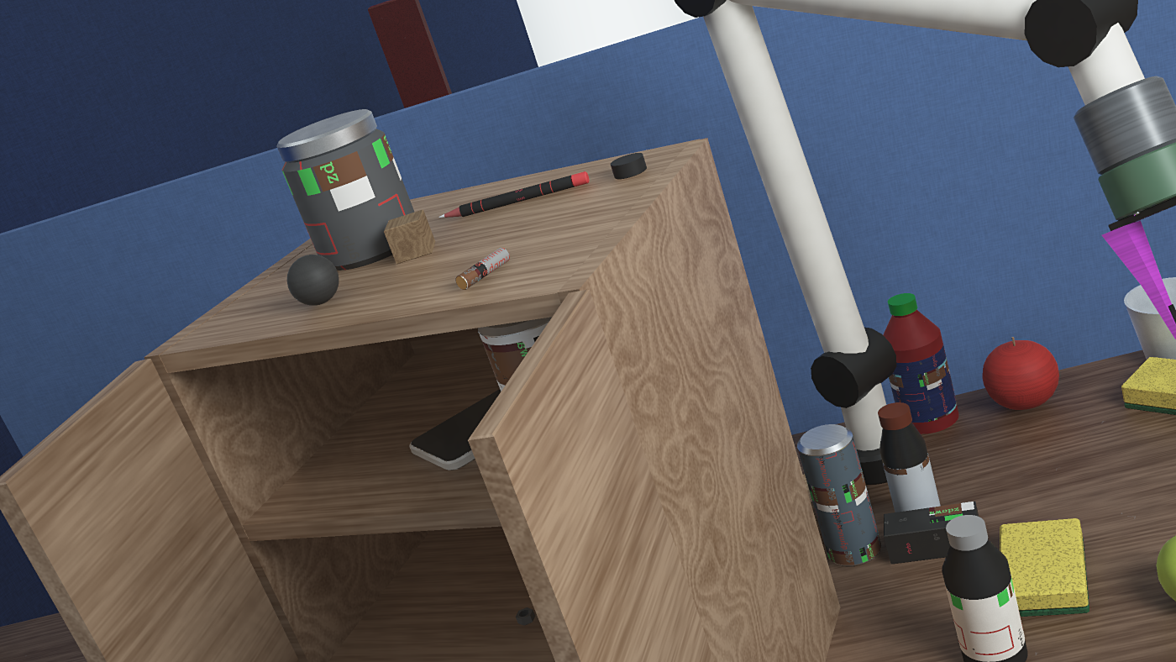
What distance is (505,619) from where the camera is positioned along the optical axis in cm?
97.2

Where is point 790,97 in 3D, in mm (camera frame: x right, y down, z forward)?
(270, -310, 1606)

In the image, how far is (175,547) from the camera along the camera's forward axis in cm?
86.0

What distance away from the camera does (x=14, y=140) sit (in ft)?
11.925

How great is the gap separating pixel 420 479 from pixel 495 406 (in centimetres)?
32.2

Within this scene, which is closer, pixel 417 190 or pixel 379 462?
pixel 379 462

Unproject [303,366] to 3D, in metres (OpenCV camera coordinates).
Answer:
(-0.239, 0.030, 1.014)

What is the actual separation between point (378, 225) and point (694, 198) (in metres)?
0.240

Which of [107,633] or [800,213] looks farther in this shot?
[800,213]

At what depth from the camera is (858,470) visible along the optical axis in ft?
3.729

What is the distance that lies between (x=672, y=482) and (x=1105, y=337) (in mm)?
1130

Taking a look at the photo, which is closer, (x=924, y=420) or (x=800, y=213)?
(x=800, y=213)

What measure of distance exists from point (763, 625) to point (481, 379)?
316 millimetres

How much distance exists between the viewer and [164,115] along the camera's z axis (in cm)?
414.4

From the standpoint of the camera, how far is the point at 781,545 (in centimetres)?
99.1

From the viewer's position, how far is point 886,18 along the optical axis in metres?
1.055

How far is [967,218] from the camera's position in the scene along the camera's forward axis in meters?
1.655
